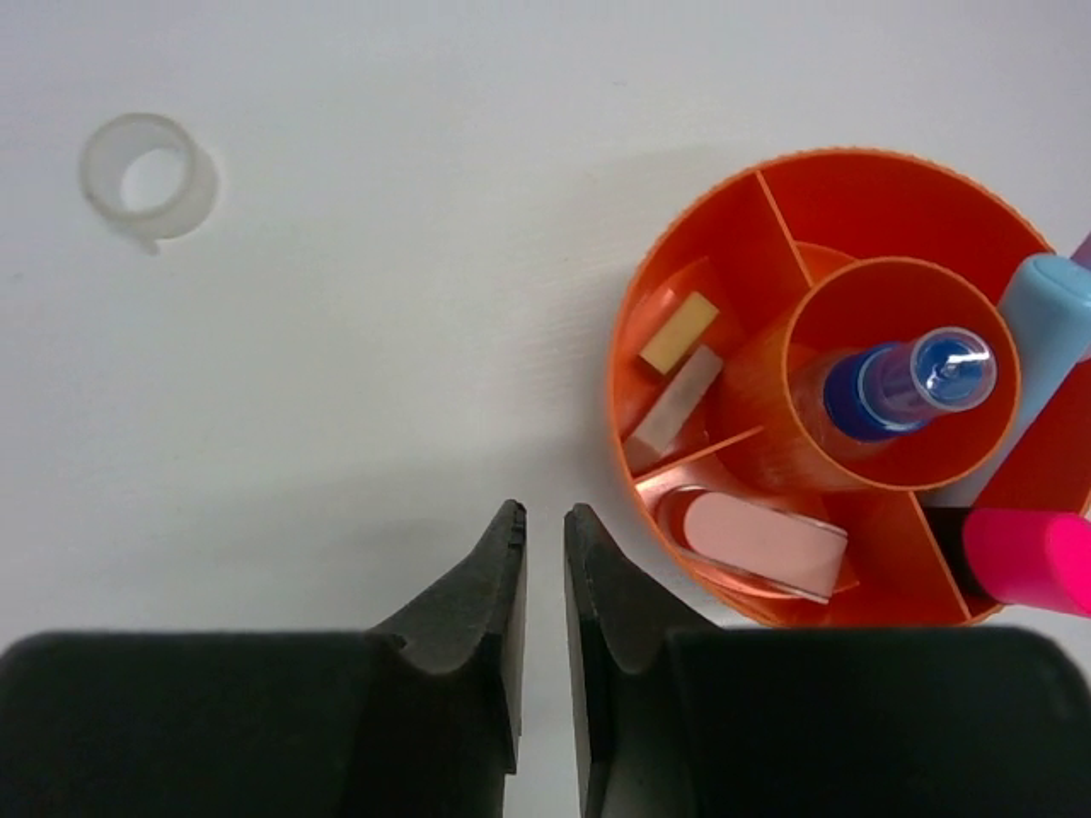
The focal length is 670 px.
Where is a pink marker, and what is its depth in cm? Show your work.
Pixel: (1010, 554)
Edges: (1006, 603), (1010, 511)
Size in pixels = sqrt((1010 - 1006)**2 + (603 - 511)**2) = 92 px
Real size ~ 2.5 cm
Distance = focal length * real size / size in pixels = 670 * 2.5 / 92 = 18.2 cm
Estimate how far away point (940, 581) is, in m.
0.192
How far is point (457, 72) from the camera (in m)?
0.308
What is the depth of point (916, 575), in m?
0.204
